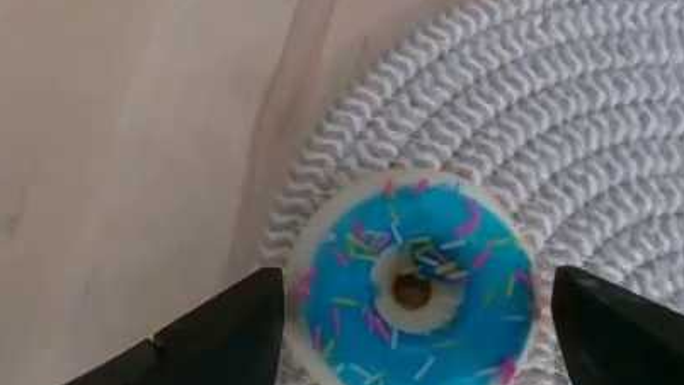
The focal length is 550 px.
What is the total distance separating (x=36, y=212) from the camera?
0.127 metres

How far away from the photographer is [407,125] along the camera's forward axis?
12.5 centimetres

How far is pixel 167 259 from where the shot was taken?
0.406ft

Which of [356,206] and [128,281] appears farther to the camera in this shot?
[128,281]

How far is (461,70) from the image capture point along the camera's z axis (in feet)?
0.426

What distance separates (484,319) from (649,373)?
0.029m

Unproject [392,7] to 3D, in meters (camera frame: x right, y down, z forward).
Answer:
(0.013, -0.048, 0.142)

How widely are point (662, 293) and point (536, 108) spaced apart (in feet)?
0.162

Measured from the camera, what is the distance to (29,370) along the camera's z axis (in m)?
0.118

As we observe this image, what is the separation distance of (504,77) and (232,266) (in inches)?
3.01

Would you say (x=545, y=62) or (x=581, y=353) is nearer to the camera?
(x=581, y=353)

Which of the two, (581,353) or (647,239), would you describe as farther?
(647,239)

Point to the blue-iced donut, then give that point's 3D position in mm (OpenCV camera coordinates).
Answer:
[412, 297], at (13, 19, 100)

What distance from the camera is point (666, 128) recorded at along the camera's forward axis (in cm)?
12.5

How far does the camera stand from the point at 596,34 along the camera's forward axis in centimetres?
13.2

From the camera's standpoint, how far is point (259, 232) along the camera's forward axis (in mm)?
124

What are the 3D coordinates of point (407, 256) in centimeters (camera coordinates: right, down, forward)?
(1.2, 1.2, 9.9)

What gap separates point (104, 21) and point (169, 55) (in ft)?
0.063
